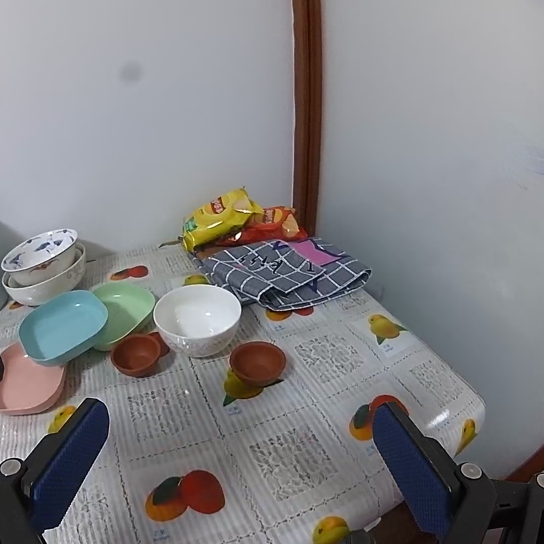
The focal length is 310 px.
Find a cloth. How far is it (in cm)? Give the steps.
Position in the image: (278, 275)
Endpoints: (212, 282), (366, 267)
Apparent size = √((366 - 212)² + (282 - 267)²) = 155 px
True size ≈ 28.3 cm
Depth = focal length · true size / apparent size = 310 · 28.3 / 155 = 56.6 cm
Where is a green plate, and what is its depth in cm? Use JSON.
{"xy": [129, 302], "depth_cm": 52.1}
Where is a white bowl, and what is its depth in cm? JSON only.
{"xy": [197, 318], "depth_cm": 47.3}
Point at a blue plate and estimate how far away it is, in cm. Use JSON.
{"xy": [64, 325], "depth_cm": 43.3}
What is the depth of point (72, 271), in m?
0.518
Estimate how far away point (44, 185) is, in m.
0.547
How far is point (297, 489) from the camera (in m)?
0.281
